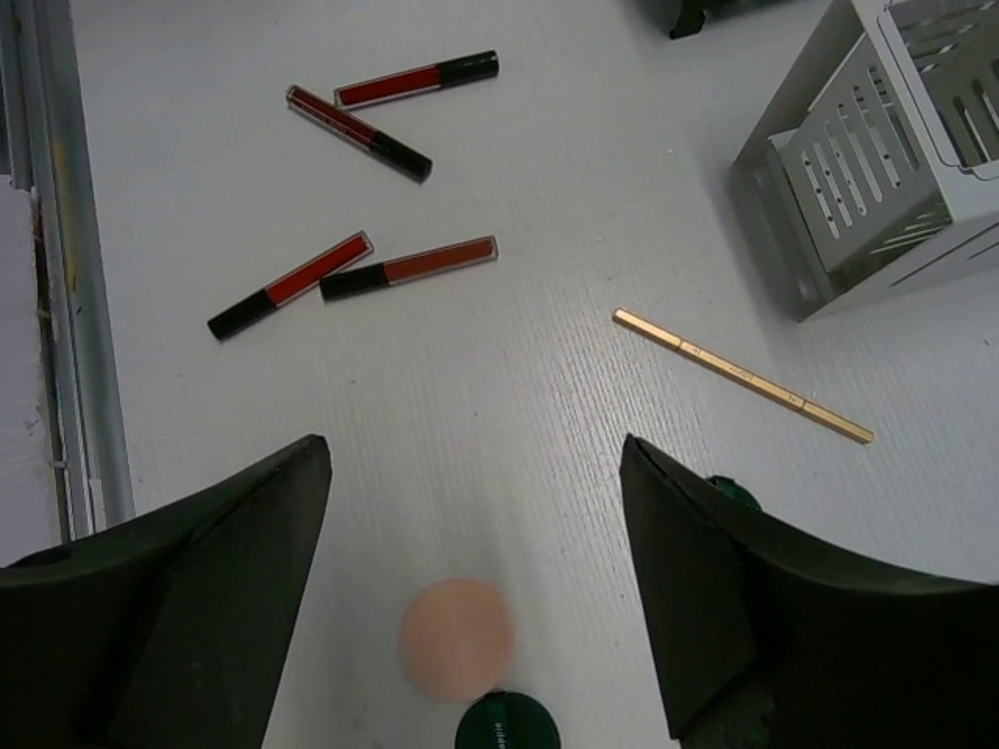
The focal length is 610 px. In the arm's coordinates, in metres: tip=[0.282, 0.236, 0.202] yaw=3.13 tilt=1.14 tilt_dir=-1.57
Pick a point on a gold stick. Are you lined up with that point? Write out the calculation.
Gold stick: at (650, 331)
Going straight down, the gripper lands at: (492, 500)
Gap right in the image ≈ 0.087 m
Gap up in the image ≈ 0.094 m
Image right, in the arm's axes = (cos(yaw), sin(yaw)) = (cos(3.13), sin(3.13)) = (-1.000, 0.012)
Image up, in the arm's axes = (-sin(yaw), cos(yaw)) = (-0.012, -1.000)
Move = gap right × image right + gap up × image up = 0.087 × (-1.000, 0.012) + 0.094 × (-0.012, -1.000) = (-0.088, -0.093) m
Target = tip + move = (0.282, 0.236) + (-0.088, -0.093) = (0.194, 0.143) m
Length of the move = √((-0.088)² + (-0.093)²) = 0.128 m
Lined up (within 0.02 m)? 0.128 ≥ 0.02, so no
